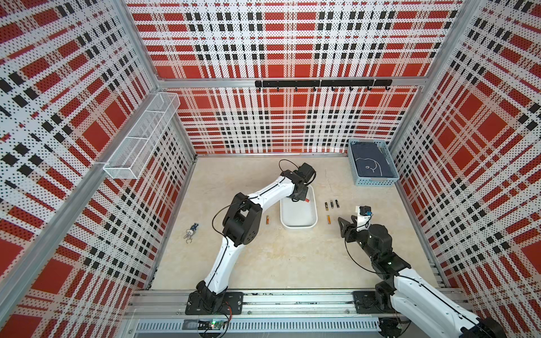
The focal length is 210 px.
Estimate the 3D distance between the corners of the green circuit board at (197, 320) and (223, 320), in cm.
10.9
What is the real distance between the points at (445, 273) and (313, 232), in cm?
56.1
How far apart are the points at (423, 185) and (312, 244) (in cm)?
59.9
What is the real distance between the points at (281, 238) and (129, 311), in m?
0.611
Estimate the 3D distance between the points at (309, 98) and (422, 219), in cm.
79.4
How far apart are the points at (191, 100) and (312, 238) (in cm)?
86.7
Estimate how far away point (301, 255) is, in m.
0.865
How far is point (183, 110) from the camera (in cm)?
104.3
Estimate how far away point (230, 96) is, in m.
0.988
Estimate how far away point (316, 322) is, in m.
0.716
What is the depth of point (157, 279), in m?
0.811
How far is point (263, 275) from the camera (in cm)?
81.9
